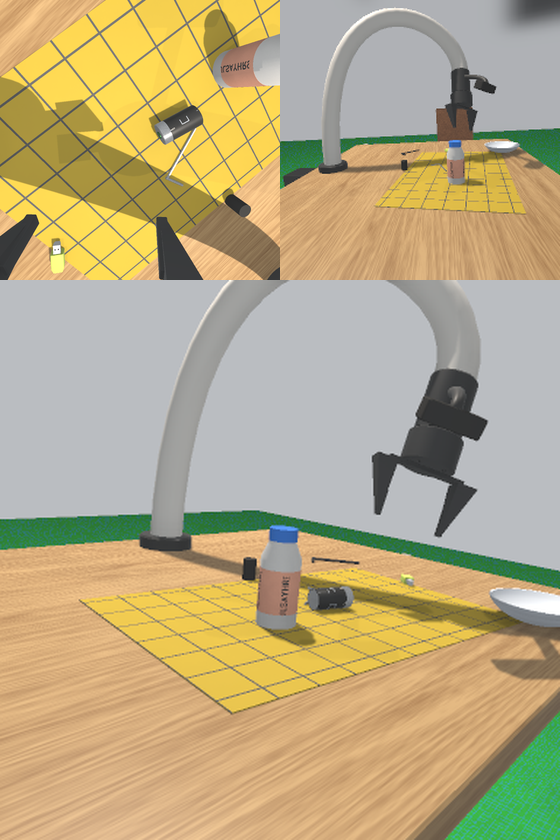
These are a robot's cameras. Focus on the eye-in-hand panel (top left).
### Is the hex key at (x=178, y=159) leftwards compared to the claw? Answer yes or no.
no

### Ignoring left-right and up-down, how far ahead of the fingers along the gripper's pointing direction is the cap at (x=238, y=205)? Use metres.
roughly 0.105 m

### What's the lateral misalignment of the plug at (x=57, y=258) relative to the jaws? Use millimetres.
left 70 mm

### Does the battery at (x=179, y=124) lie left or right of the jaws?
right

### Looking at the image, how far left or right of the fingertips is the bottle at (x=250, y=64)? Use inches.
right 5.0 in

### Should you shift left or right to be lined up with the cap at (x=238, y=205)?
right

